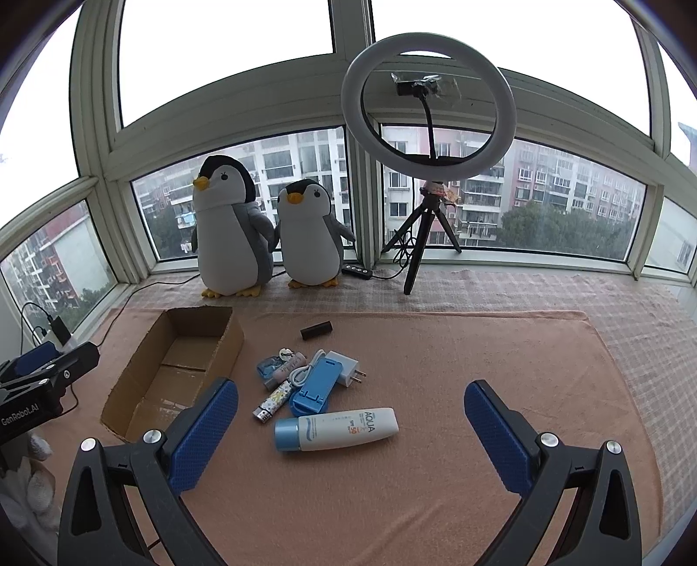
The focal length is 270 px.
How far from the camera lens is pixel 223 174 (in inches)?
17.31

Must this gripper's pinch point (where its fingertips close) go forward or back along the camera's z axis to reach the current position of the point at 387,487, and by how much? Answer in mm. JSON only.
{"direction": "forward", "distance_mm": 112}

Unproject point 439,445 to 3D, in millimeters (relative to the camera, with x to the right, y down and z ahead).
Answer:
(106, 170, 274)

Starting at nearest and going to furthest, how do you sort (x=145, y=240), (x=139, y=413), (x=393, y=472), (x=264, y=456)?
(x=393, y=472) < (x=264, y=456) < (x=139, y=413) < (x=145, y=240)

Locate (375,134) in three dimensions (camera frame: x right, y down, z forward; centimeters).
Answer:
(4.2, -27.3, 37.5)

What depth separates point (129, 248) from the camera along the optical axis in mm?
603

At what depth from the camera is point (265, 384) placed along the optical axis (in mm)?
348

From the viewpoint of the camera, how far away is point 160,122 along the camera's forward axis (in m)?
0.386

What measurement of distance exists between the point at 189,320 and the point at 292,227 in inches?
10.27

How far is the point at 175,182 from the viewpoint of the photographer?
0.553 m

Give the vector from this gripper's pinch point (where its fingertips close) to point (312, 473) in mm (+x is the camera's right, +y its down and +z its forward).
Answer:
(-44, 159, 130)

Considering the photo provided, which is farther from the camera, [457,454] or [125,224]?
[125,224]

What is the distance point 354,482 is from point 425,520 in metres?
0.091

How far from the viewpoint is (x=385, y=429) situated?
0.926ft

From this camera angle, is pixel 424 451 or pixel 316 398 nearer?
pixel 424 451

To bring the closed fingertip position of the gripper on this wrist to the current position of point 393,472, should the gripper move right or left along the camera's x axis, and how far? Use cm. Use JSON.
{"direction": "right", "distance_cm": 4.7}

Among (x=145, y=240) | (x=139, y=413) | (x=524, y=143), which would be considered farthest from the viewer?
(x=145, y=240)

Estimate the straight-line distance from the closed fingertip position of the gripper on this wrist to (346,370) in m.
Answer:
0.230

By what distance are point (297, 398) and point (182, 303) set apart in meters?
0.420

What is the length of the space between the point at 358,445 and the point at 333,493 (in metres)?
0.068

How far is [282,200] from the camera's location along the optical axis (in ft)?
1.525

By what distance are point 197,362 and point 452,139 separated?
0.648m

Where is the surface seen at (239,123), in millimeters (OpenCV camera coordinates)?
(-218, -352, 410)

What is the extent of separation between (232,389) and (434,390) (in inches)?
11.76

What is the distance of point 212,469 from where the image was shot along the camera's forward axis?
256 mm

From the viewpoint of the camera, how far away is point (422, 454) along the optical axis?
0.881ft

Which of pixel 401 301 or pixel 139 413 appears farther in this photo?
pixel 401 301
